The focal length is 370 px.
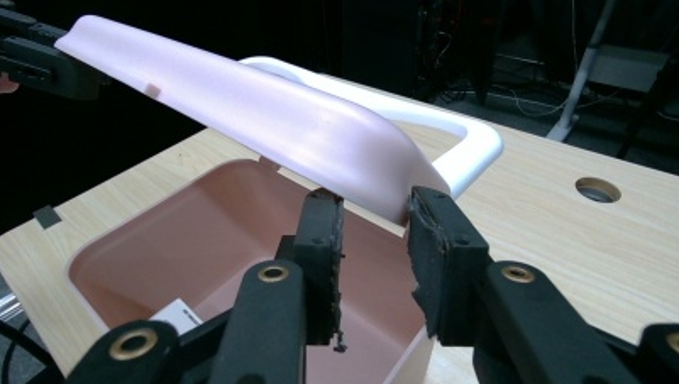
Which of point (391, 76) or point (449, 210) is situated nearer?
point (449, 210)

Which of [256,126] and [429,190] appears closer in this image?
[429,190]

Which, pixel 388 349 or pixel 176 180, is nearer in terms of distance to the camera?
pixel 388 349

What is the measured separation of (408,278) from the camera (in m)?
0.251

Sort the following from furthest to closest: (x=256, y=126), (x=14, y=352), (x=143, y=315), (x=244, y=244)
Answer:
1. (x=14, y=352)
2. (x=244, y=244)
3. (x=143, y=315)
4. (x=256, y=126)

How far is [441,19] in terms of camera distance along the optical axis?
1.905 m

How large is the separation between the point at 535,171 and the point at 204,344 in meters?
0.513

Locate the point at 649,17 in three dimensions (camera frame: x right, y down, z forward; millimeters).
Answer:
(1316, -741, 1541)

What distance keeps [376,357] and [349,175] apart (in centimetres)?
25.7

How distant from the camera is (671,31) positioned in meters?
1.519

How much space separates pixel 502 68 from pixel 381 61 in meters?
0.922

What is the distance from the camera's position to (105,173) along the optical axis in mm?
1228

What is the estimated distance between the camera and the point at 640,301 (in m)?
0.333

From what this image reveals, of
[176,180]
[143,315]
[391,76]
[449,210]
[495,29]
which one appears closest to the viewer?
[449,210]

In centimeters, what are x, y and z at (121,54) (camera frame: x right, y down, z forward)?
(-9.8, -6.1, 16.4)

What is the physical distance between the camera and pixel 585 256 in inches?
14.80

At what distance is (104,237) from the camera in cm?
25.9

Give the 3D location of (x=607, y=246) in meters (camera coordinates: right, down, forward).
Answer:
(0.284, 0.057, 0.384)

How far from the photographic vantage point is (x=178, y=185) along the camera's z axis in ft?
1.662

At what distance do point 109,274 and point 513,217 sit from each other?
1.325 feet

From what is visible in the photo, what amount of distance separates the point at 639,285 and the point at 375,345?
0.263m

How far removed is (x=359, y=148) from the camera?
3.75 inches

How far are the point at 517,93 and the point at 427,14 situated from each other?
64.7 centimetres
